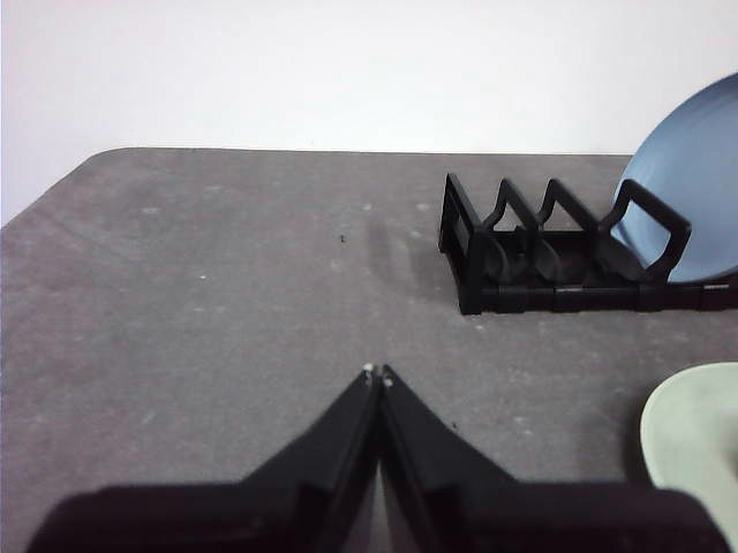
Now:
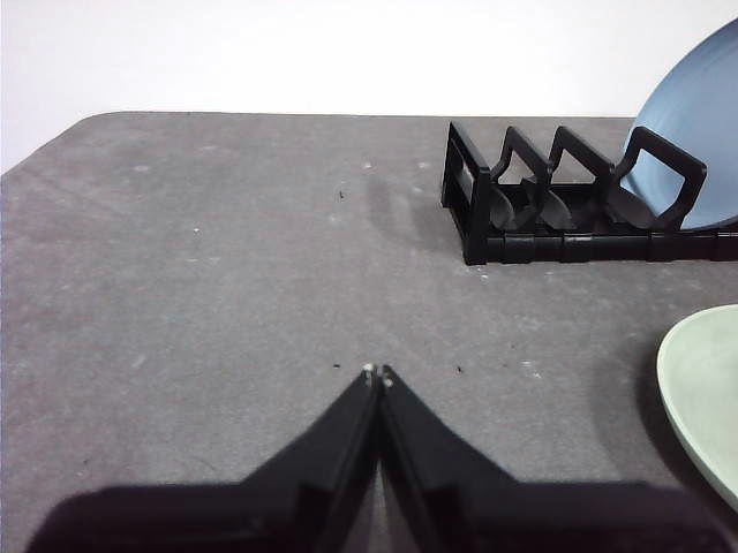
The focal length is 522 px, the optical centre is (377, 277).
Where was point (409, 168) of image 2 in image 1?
[409, 210]
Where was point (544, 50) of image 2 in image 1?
[540, 91]
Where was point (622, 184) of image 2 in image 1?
[612, 233]
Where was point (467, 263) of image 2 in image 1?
[462, 312]
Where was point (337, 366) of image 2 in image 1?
hidden
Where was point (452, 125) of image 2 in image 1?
[449, 176]
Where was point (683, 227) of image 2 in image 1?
[670, 280]
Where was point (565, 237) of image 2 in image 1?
[556, 289]
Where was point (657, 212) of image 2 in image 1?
[646, 264]
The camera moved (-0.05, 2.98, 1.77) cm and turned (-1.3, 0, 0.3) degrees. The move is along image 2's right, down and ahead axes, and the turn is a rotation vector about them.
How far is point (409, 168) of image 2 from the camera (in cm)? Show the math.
Same point in image 1: (409, 210)
Lens distortion: small
With the camera's turn undone = (409, 210) rotated by (1.3, 0, -0.3) degrees = (409, 198)
Shift in y = 198 - 168 = 30 px
Pixels from centre = 198 - 277 = -79 px
Depth = (focal length · move down - pixels from centre · move ahead) / shift = (522 · 2.98 - (-79) · 1.77) / 30 = (1555.56 - (-139.83)) / 30 = 1695.39 / 30 = 56.5 cm
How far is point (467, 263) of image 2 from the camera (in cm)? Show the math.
Same point in image 1: (462, 312)
Lens distortion: small
With the camera's turn undone = (462, 312) rotated by (1.3, 0, -0.3) degrees = (462, 300)
Shift in y = 300 - 263 = 37 px
Pixels from centre = 300 - 277 = 23 px
Depth = (focal length · move down - pixels from centre · move ahead) / shift = (522 · 2.98 - 23 · 1.77) / 37 = (1555.56 - 40.71) / 37 = 1514.85 / 37 = 40.9 cm
